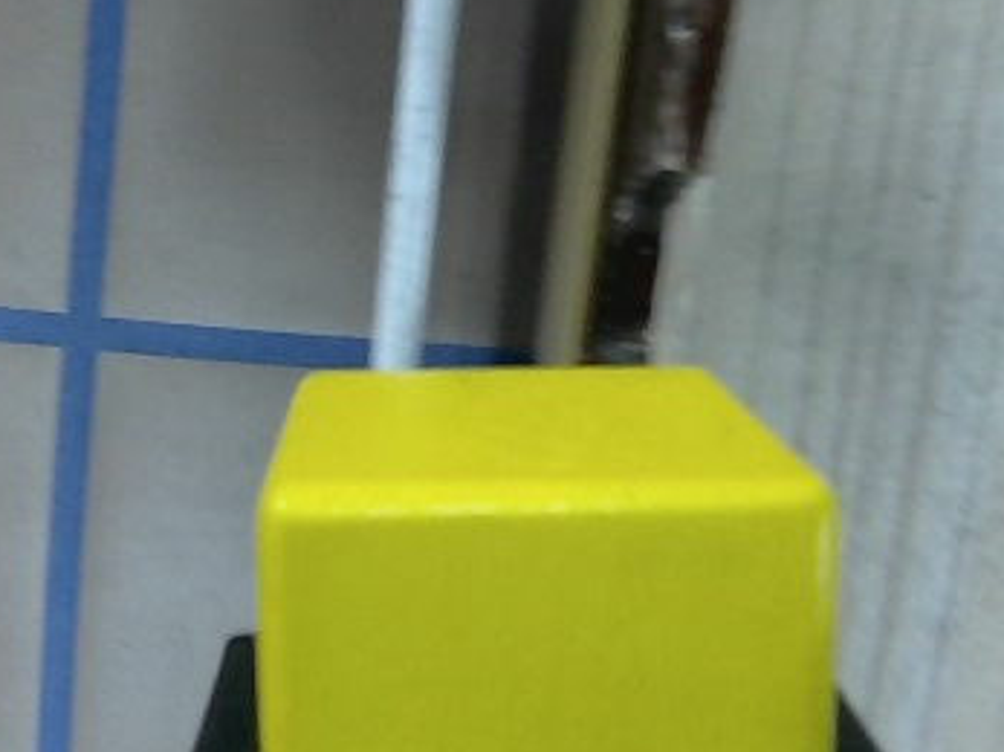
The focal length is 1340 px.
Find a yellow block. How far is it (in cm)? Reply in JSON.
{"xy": [548, 689], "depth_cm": 11.2}
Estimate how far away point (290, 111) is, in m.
0.374
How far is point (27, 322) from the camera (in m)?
0.379
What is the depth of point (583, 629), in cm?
11.1
